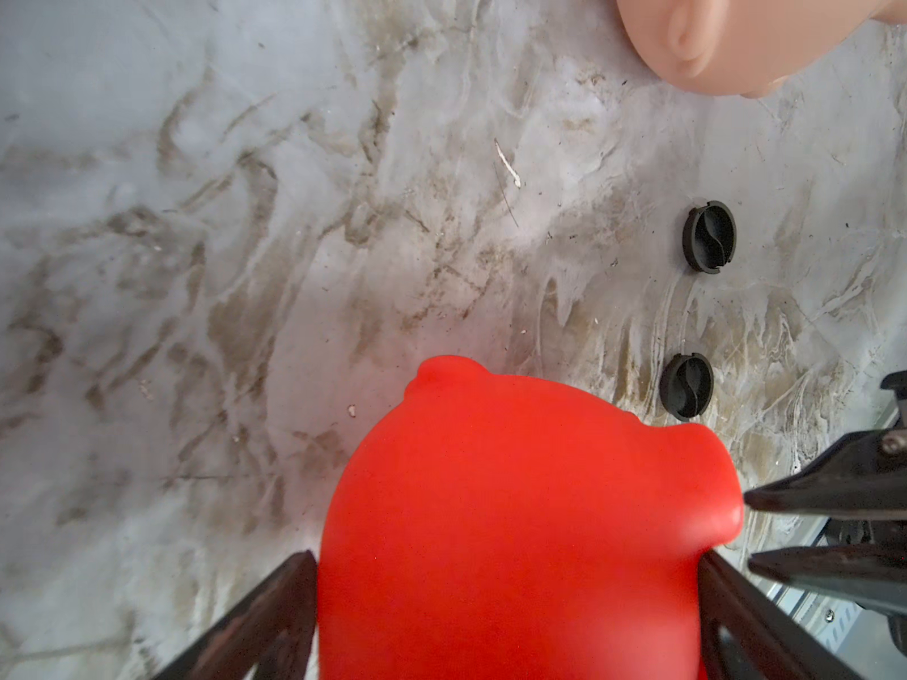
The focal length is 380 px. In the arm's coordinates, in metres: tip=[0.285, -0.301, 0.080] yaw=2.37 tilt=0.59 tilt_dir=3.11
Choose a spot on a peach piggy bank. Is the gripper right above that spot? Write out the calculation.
Peach piggy bank: at (715, 46)
Going straight down, the gripper lands at: (506, 569)
Error right in the picture ≈ 0.084 m
Error up in the picture ≈ 0.145 m
Picture right, in the arm's axes = (cos(yaw), sin(yaw)) = (cos(2.37), sin(2.37)) = (-0.717, 0.697)
Picture up, in the arm's axes = (-sin(yaw), cos(yaw)) = (-0.697, -0.717)
Move = error right * picture right + error up * picture up = 0.084 * (-0.717, 0.697) + 0.145 * (-0.697, -0.717) = (-0.161, -0.045) m
Target = tip + move = (0.285, -0.301) + (-0.161, -0.045) = (0.124, -0.346) m
Length of the move = sqrt((-0.161)^2 + (-0.045)^2) = 0.167 m
Lined up (within 0.02 m)? 0.167 >= 0.02, so no
